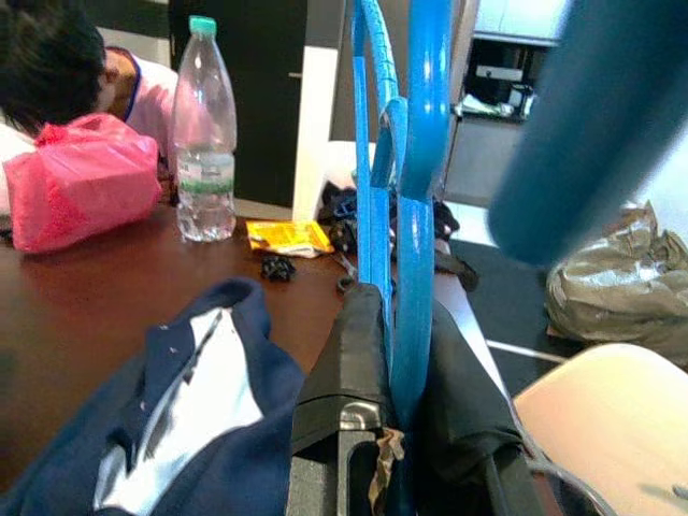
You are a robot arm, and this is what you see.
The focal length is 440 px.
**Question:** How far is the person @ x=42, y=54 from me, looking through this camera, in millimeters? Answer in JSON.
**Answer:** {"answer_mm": 652}

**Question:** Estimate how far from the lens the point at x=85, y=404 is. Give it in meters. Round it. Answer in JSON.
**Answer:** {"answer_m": 0.28}

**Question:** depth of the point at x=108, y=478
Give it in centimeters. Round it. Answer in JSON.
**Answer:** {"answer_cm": 22}

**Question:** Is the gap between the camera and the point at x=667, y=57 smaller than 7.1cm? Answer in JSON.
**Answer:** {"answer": true}

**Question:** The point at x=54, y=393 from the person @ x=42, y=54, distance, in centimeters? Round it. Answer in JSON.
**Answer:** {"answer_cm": 58}

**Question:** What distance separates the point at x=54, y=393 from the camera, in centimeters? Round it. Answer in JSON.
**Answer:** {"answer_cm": 31}

